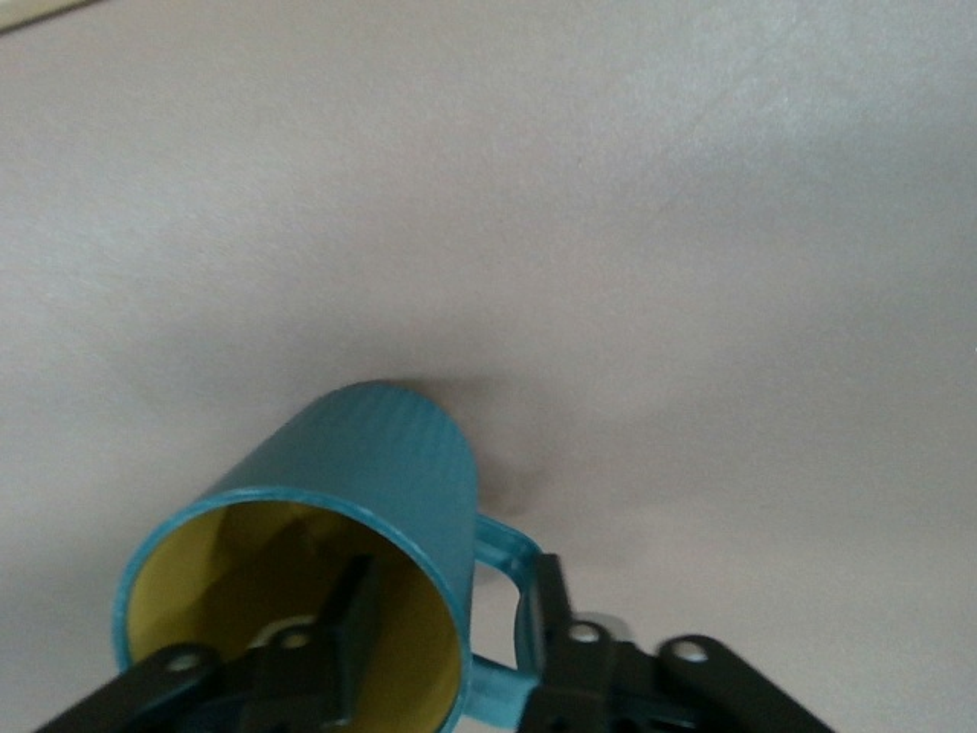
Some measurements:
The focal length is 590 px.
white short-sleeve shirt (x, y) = not in frame
